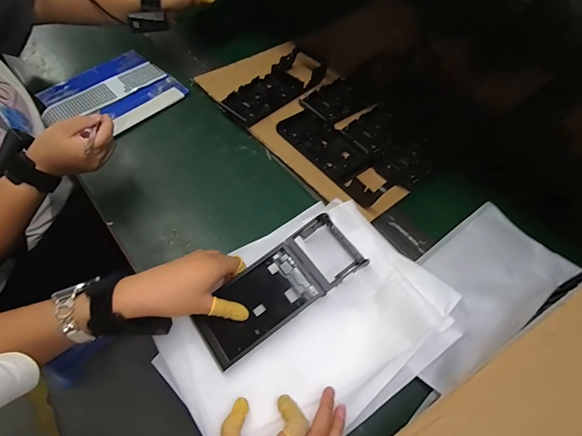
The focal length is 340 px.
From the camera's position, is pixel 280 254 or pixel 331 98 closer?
pixel 280 254

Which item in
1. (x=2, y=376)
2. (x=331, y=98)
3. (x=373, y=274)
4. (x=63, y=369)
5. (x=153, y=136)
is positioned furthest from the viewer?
(x=63, y=369)

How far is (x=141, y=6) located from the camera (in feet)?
2.096

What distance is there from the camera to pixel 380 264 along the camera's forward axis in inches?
17.00

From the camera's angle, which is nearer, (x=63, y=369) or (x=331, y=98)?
(x=331, y=98)

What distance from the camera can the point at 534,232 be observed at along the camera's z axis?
2.511 ft

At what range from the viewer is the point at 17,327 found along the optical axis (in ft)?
1.040

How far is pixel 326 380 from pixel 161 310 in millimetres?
186

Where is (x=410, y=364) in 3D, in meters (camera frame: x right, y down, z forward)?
(0.126, 0.155, 0.376)

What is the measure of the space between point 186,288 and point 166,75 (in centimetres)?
48.3

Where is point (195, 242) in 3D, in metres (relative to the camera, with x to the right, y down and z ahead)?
(-0.132, 0.034, 0.465)

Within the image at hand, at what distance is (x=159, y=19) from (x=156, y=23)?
0.012m

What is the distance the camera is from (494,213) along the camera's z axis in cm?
49.8

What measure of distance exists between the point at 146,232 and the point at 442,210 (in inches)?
20.76

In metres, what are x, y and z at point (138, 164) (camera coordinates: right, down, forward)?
(-0.244, -0.086, 0.532)

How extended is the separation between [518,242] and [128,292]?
488mm

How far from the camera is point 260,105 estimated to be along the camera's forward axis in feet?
1.968

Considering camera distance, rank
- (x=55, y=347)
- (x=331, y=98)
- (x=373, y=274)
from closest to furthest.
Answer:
(x=55, y=347)
(x=373, y=274)
(x=331, y=98)

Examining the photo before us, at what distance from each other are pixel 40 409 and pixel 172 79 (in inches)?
40.17

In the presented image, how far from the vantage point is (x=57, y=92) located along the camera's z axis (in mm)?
619

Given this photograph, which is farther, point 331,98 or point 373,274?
point 331,98

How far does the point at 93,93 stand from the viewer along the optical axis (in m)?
0.629

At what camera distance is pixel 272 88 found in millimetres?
635
